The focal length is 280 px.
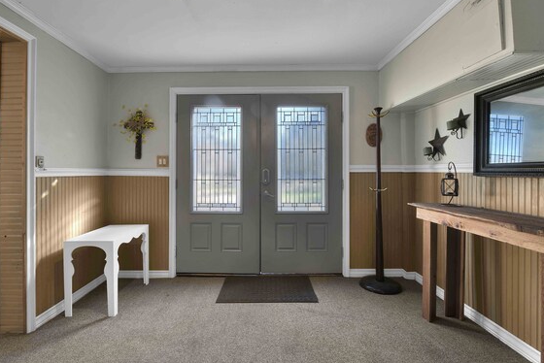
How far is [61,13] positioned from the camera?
2109 mm

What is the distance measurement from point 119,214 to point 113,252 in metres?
1.07

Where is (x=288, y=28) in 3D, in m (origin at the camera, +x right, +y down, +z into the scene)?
(0.13, -1.32, 2.41)

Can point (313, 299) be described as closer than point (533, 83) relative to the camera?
No

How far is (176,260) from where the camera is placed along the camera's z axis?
3218mm

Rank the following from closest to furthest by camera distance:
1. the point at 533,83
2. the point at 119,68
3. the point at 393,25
the point at 533,83 < the point at 393,25 < the point at 119,68

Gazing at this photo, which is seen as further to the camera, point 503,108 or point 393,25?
point 393,25

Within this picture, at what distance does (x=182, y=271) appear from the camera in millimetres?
3229

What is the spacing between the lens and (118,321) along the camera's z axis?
2.21 meters

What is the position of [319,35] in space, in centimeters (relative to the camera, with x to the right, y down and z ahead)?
(42, -132, 255)

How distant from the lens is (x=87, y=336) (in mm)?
2010

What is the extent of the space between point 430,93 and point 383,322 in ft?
6.43

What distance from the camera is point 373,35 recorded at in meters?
2.59

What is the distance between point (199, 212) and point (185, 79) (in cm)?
158

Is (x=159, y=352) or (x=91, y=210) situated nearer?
(x=159, y=352)

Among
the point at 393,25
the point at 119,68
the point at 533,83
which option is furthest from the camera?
the point at 119,68

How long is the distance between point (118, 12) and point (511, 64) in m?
2.77

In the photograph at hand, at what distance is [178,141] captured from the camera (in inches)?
126

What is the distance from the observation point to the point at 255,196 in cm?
323

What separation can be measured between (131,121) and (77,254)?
5.06 ft

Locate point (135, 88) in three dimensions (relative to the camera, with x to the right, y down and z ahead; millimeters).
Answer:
(-1624, -1096, 3207)

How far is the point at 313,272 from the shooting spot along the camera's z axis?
327 centimetres

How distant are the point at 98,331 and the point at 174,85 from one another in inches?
101
